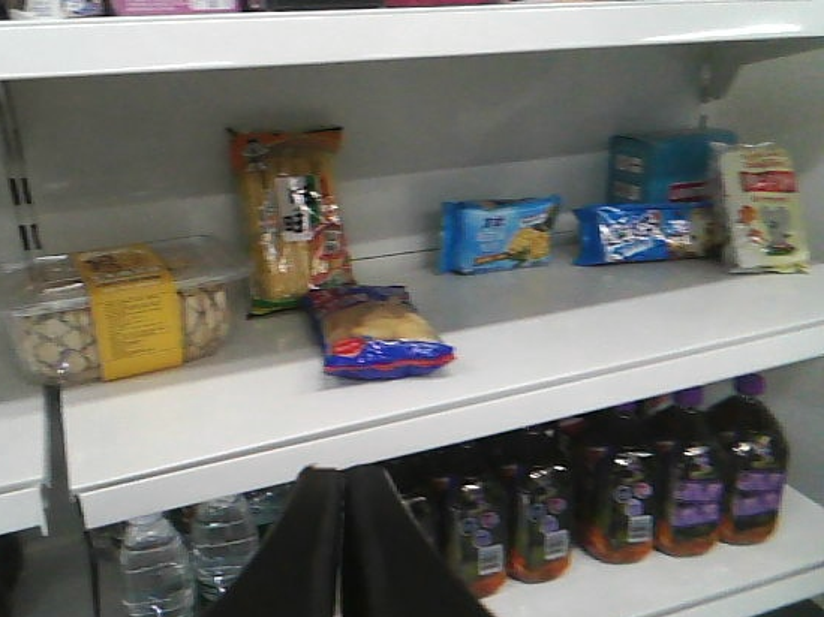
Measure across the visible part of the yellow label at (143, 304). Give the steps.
Actual size: about 7.4 cm
Endpoints: (92, 317), (177, 296)
Size in the image = sqrt((177 - 92)^2 + (317 - 296)^2) = 88 px
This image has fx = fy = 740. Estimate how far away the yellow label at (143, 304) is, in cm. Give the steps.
Distance from the camera = focal length * actual size / size in the image = 740 * 7.4 / 88 = 62.2 cm
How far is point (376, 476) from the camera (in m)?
0.109
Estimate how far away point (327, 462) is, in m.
0.591
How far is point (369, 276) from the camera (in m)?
0.942
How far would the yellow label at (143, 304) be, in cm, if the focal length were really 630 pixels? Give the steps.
Distance from the camera = focal length * actual size / size in the image = 630 * 7.4 / 88 = 53.0 cm
